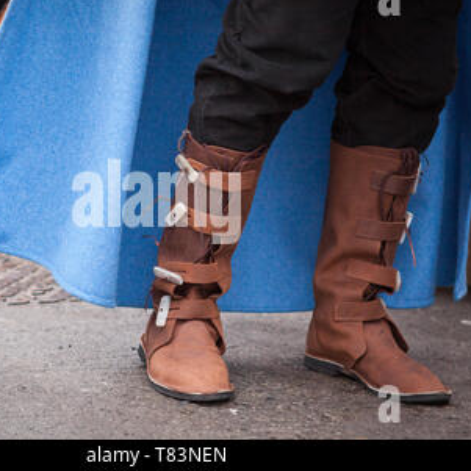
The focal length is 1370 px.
is the leather strap at (224, 179) over 0.04 feet wide
True or false?
true
In this image, is the brown leather boot at (199, 273) narrower than 0.8 feet? True or false?
true
What's the depth to the leather strap at (224, 179)? No need to be exact.
It's about 6 feet away.
